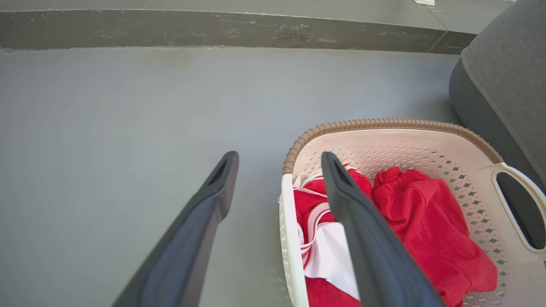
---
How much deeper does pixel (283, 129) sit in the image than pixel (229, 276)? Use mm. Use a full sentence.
The offset in depth of pixel (283, 129) relative to pixel (229, 276) is 100 millimetres.
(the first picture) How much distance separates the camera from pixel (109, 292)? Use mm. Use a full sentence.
The camera is separated from pixel (109, 292) by 210 millimetres.
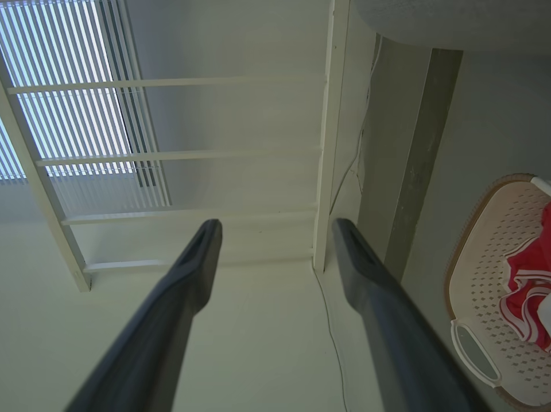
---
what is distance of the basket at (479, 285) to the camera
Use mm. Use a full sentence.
The basket at (479, 285) has a depth from the camera of 479 millimetres.
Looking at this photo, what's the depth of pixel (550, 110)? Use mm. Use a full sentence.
Judging by eye, pixel (550, 110) is 414 millimetres from the camera.
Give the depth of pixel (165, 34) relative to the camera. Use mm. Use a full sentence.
The distance between the lens and pixel (165, 34) is 819 millimetres.
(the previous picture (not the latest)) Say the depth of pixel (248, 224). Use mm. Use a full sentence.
The z-distance from the camera to pixel (248, 224) is 267 millimetres.
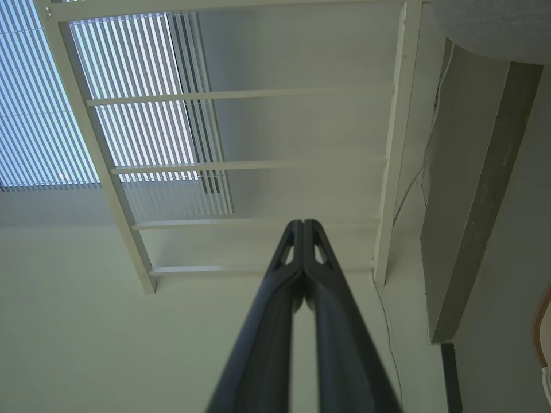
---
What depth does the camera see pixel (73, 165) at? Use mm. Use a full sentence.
Pixel (73, 165) appears at a camera distance of 1196 millimetres.
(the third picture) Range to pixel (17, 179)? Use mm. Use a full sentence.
The camera is separated from pixel (17, 179) by 1244 millimetres.
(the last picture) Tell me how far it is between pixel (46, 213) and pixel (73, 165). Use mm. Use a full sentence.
The straight-line distance between pixel (46, 213) and pixel (73, 165) is 247 millimetres.
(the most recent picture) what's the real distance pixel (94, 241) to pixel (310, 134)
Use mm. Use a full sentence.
The 3D distance between pixel (94, 241) and pixel (310, 134) comes to 963 millimetres.
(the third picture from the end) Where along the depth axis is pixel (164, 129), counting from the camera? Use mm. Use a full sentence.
The depth at pixel (164, 129) is 300 millimetres.
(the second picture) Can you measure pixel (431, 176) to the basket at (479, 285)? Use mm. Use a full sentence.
A straight line from pixel (431, 176) to the basket at (479, 285) would be 330 millimetres long.
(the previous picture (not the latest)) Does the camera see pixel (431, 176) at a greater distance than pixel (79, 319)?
No
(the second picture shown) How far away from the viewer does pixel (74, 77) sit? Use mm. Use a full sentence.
Along the camera's viewing axis, pixel (74, 77) is 755 millimetres out.
